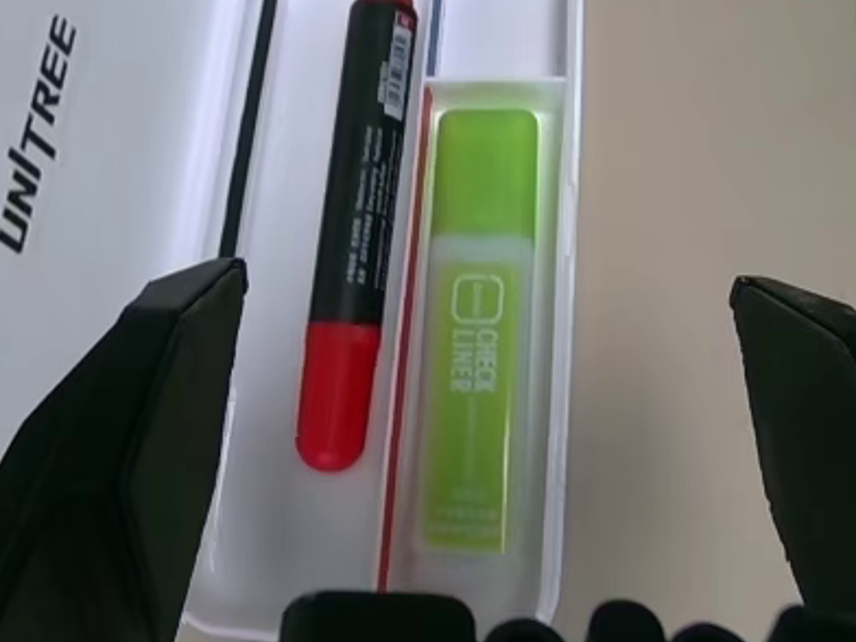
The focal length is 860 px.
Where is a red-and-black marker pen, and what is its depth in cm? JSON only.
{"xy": [339, 343], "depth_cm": 19.8}
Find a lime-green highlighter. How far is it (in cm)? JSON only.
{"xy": [477, 343], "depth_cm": 19.6}
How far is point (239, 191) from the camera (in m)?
0.22
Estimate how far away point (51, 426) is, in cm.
8.5
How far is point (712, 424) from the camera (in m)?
0.20
